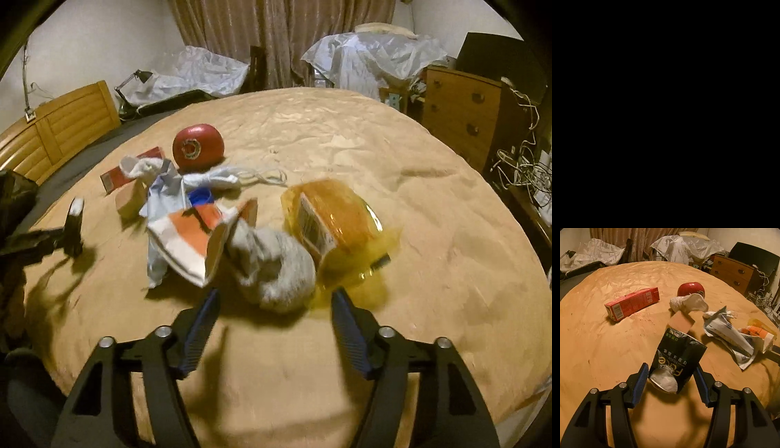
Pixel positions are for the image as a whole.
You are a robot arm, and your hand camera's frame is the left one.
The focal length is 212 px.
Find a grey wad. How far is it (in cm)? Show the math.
Location: (276, 269)
Edges: (225, 253), (315, 284)
Apparent span = √((315 - 225)² + (284 - 253)²) = 95 px
Real span ≈ 5.7 cm
Depth = focal length × real span / apparent span = 212 × 5.7 / 95 = 12.7 cm
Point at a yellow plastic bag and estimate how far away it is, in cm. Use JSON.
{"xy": [331, 220], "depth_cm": 12.1}
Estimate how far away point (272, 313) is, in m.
0.129
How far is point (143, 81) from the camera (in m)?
1.194
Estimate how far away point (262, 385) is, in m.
0.096
